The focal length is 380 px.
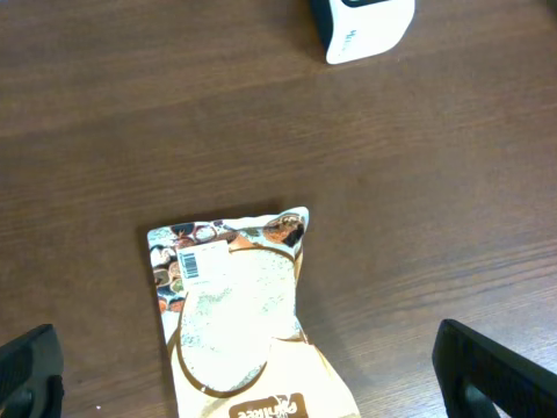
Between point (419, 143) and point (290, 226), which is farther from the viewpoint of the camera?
point (419, 143)

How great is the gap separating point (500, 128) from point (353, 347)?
30.3 centimetres

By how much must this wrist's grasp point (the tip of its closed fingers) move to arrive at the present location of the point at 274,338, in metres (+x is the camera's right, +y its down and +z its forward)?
(0.004, 0.083, 0.247)

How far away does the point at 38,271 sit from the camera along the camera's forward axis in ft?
1.10

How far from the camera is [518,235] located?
1.415ft

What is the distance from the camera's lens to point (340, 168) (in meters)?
0.41

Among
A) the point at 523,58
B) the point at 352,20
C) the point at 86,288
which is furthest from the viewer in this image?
the point at 523,58

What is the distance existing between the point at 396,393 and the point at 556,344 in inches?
7.34

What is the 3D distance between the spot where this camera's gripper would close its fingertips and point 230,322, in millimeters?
262

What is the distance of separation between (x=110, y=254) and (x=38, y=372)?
0.29 metres

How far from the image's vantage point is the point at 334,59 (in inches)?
16.48

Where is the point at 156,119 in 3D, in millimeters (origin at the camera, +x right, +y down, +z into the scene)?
(-127, -93, 381)

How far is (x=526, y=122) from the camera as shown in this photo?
0.46 meters

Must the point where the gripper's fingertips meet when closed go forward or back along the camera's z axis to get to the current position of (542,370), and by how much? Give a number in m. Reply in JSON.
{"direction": "back", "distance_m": 0.024}

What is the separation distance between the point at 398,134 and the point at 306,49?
0.14m

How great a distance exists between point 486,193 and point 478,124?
8.0 centimetres

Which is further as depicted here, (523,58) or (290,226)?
(523,58)

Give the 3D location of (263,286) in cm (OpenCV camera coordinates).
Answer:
(-1.4, 7.1, 34.5)

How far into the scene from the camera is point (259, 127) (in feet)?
1.31

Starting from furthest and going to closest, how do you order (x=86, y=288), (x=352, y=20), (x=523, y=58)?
(x=523, y=58) → (x=352, y=20) → (x=86, y=288)

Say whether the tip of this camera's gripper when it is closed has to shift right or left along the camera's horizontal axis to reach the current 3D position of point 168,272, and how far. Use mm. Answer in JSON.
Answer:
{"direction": "left", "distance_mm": 95}

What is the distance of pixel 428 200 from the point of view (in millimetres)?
419

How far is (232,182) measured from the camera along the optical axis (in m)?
0.38

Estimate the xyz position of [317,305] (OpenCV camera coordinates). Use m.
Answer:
(0.038, 0.096, 0.378)

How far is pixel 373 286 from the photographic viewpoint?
39.2 centimetres

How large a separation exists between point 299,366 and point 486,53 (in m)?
0.42

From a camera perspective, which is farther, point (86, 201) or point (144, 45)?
point (144, 45)
